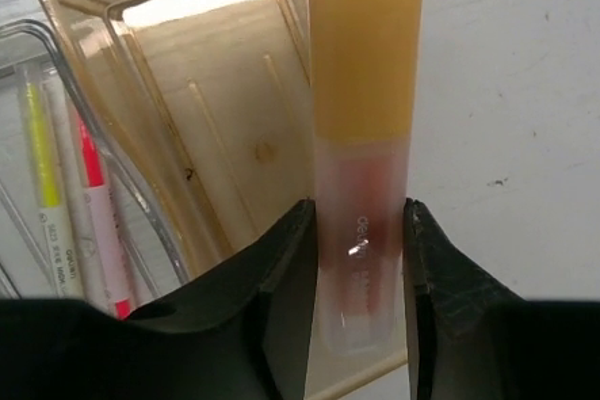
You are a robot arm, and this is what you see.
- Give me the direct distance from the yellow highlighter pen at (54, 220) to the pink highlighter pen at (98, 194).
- 0.8 inches.
